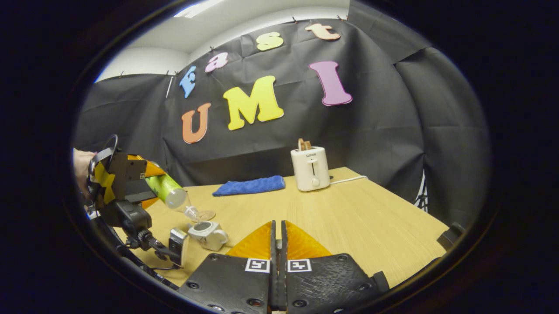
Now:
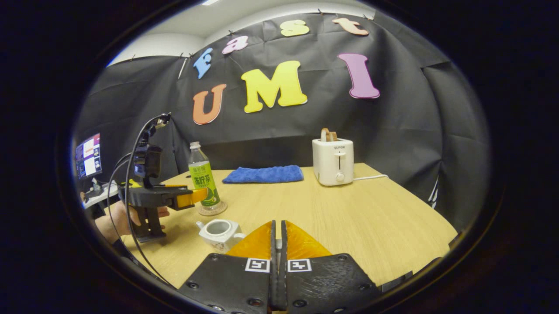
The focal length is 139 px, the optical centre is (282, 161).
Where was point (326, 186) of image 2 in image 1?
[305, 192]
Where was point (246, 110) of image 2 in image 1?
[230, 127]
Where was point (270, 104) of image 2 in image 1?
[250, 121]
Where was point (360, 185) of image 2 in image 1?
[337, 188]
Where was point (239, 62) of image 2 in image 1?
[221, 80]
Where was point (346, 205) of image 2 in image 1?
[321, 207]
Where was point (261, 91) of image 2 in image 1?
[242, 108]
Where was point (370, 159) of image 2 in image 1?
[350, 163]
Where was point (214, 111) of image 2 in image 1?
[201, 130]
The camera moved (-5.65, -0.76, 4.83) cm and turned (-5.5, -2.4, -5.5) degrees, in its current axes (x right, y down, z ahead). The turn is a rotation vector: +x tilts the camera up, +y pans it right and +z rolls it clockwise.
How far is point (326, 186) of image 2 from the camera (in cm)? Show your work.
Same point in image 1: (305, 192)
Lens distortion: too large to triangulate
Depth by eye ≈ 45.0 cm
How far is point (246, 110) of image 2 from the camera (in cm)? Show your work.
Same point in image 1: (230, 127)
Lens distortion: too large to triangulate
Depth by eye ≈ 73.6 cm
